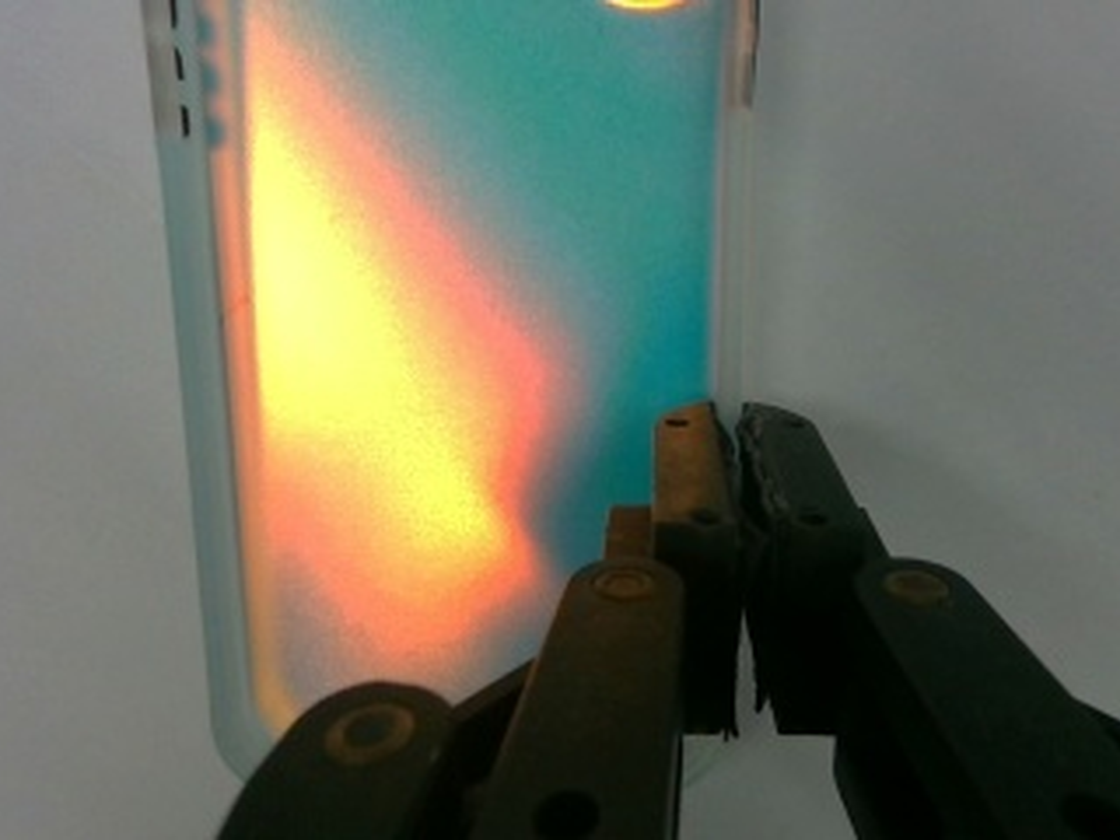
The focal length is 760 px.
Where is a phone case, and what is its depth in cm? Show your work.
Location: (446, 166)
Opposite edges: (183, 386), (729, 386)
Apparent span = 729 - 183 = 546 px
Actual span ~ 7.8 cm
Distance = focal length * actual span / apparent span = 760 * 7.8 / 546 = 10.9 cm
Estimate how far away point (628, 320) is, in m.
0.11
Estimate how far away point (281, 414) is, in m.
0.11
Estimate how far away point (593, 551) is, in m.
0.11
